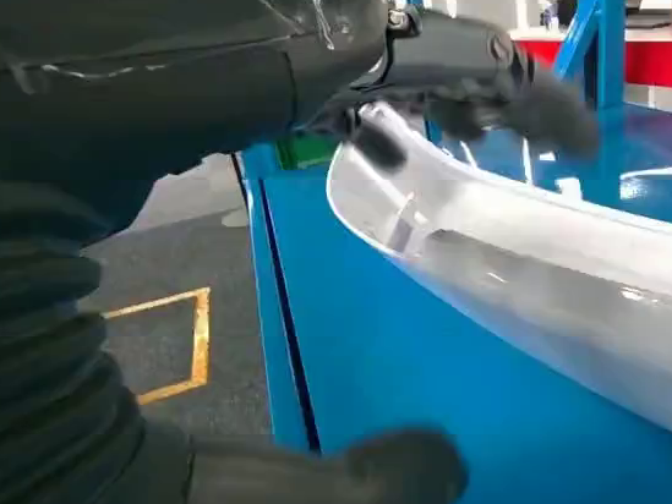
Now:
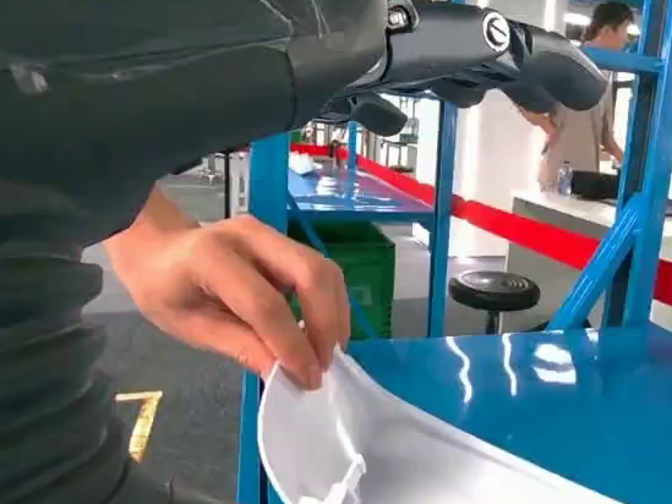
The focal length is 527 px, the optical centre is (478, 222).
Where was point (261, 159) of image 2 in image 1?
out of view
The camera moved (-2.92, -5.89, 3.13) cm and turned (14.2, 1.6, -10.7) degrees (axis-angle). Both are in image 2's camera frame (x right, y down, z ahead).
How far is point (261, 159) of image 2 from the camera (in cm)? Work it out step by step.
Match in image 1: out of view, so can't triangulate
Estimated depth: about 39.1 cm
